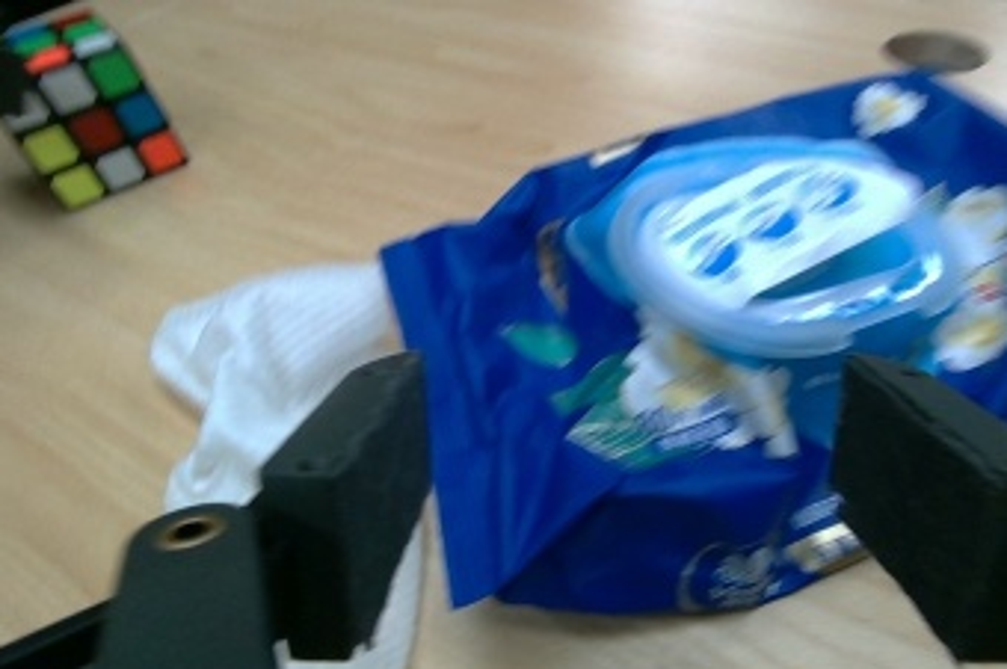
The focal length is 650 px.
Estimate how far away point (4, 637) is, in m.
0.16
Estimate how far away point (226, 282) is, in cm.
24.8
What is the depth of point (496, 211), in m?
0.21
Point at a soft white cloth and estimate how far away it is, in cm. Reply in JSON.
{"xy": [259, 347], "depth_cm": 20.4}
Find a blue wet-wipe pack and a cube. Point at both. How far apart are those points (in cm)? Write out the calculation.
Blue wet-wipe pack: at (635, 318), depth ≈ 17.1 cm
Cube: at (90, 125), depth ≈ 27.6 cm
Difference across the image ≈ 24.3 cm
Depth difference = 27.6 - 17.1 = 10.5 cm
Total distance = √(difference across the image² + depth difference²) = √(24.3² + 10.5²) = 26.5 cm
